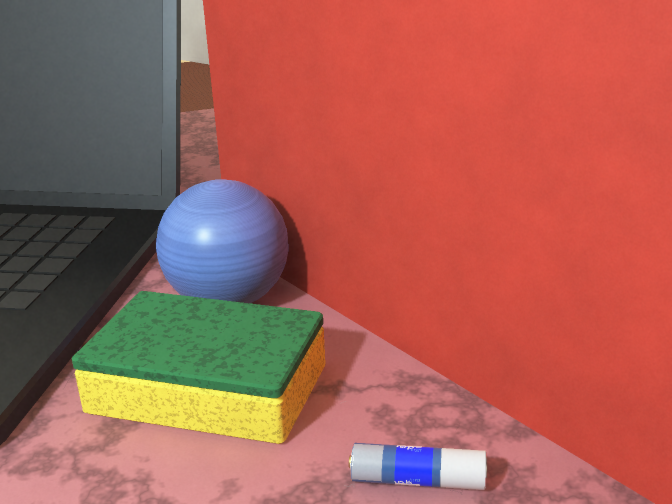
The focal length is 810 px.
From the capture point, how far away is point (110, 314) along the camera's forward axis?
42.7cm

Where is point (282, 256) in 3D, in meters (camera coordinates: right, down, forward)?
(-0.027, 0.002, 0.410)

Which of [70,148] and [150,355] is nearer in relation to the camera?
[150,355]

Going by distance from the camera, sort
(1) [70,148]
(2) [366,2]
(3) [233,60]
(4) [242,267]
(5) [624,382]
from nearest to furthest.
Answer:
(5) [624,382] < (2) [366,2] < (4) [242,267] < (3) [233,60] < (1) [70,148]

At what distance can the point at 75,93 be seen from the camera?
518 millimetres

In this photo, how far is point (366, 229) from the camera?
1.243 feet

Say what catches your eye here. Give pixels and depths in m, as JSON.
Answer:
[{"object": "sponge", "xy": [203, 365], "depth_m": 0.330}, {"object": "ball", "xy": [222, 242], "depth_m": 0.387}, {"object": "battery", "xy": [418, 466], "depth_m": 0.297}]

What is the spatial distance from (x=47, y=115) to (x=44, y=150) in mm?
22

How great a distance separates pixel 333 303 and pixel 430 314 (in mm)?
75

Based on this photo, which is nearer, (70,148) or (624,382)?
(624,382)

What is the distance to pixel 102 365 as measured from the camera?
1.098 feet

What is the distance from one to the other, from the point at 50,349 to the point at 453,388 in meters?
0.184

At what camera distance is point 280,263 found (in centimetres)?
40.9

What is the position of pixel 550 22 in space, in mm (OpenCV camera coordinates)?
(70, -75, 263)

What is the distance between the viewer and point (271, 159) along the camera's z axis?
16.77 inches

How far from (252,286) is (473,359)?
117 millimetres

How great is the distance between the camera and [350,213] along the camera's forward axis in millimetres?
385

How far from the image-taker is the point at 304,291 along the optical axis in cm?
44.1
